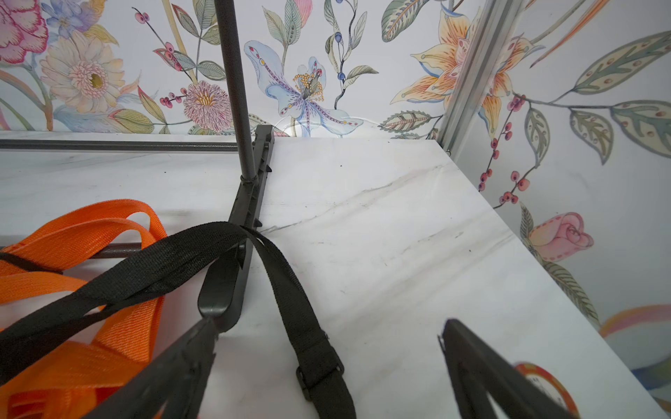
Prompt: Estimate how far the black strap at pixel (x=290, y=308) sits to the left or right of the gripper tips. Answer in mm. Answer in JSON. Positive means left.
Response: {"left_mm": 31}

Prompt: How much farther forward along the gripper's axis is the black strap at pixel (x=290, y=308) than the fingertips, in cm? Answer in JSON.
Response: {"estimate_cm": 6.9}

